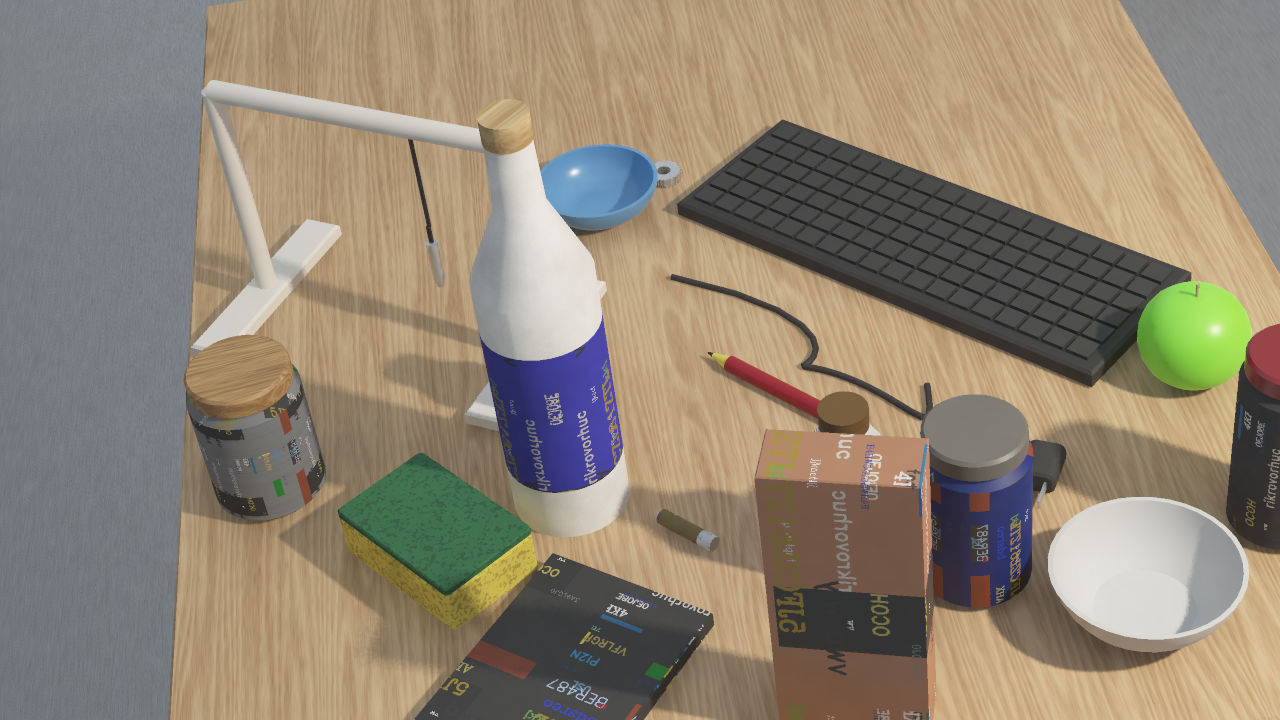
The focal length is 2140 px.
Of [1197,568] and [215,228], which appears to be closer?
[1197,568]

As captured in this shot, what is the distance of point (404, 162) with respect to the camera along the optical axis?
171.3 cm

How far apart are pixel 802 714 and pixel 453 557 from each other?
0.795 ft

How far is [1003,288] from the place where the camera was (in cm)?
148.5

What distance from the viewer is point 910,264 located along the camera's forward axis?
1.517m

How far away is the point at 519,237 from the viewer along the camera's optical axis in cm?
123.7

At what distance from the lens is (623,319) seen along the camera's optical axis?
1.532 m

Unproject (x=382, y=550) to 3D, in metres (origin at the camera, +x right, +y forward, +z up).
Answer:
(-0.161, 1.337, -0.119)

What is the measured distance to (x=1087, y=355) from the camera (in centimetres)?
142.3

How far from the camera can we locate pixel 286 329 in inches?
61.65

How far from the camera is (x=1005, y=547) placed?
1251 millimetres

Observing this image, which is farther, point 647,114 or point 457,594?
point 647,114

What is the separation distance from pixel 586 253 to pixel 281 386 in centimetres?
22.7

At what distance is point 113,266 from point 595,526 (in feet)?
4.914

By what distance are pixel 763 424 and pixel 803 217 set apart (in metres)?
0.207

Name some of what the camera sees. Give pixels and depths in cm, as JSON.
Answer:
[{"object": "battery", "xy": [688, 530], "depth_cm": 135.0}, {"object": "jar", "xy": [254, 427], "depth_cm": 135.5}]

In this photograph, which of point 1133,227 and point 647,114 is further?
point 647,114

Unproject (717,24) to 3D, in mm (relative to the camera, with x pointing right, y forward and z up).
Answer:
(66, 1818, 285)
